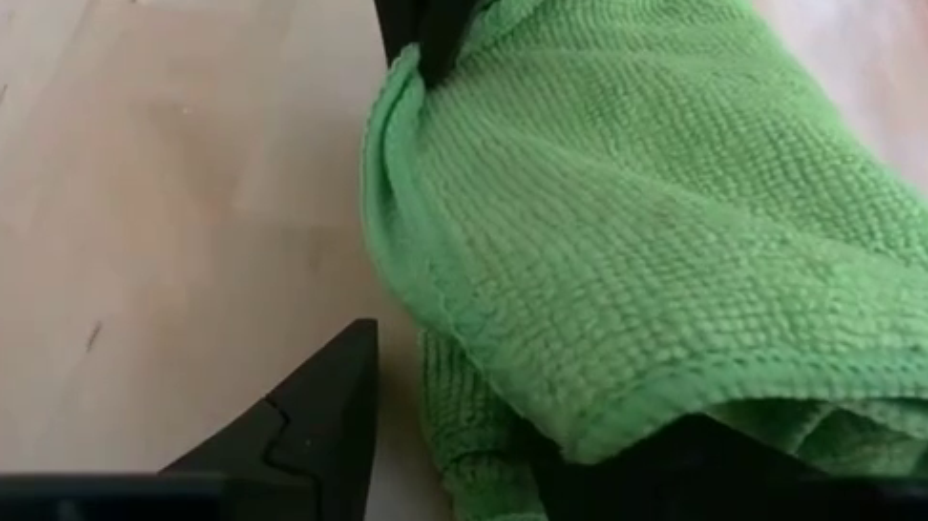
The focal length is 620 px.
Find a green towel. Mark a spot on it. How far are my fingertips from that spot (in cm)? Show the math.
Where the fingertips would meet: pixel (455, 342), depth ≈ 10.9 cm
Green towel: pixel (657, 254), depth ≈ 7.8 cm
Ahead = object depth − fingertip depth = 7.8 − 10.9 = -3.1 cm
Right of the fingertips ≈ 2.2 cm
Down from the fingertips ≈ -1.6 cm
Distance = √(ahead² + right² + down²) = √((-3.1)² + 2.2² + (-1.6)²) = 4.1 cm
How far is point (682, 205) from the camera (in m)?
0.086
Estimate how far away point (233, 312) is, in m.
0.112
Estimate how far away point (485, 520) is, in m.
0.094
